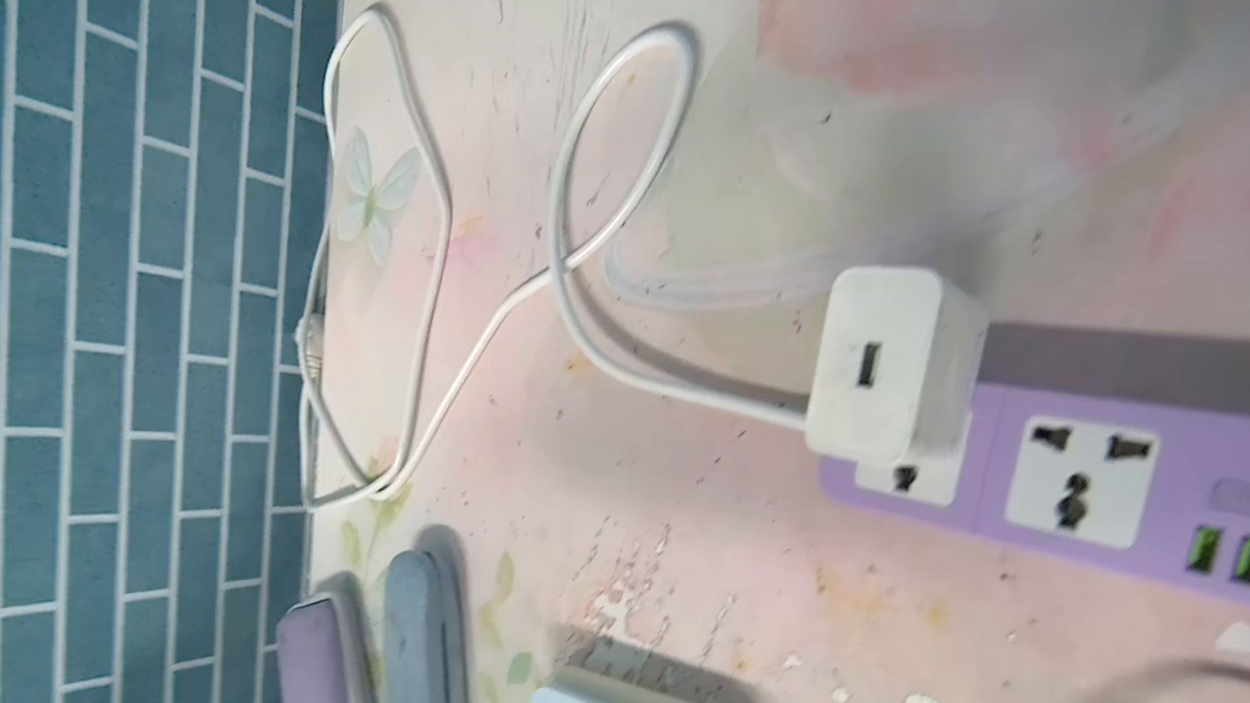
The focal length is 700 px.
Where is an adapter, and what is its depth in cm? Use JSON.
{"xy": [901, 328], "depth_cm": 20.8}
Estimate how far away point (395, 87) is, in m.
0.53
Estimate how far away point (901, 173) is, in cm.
28.8
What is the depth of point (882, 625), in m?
0.29
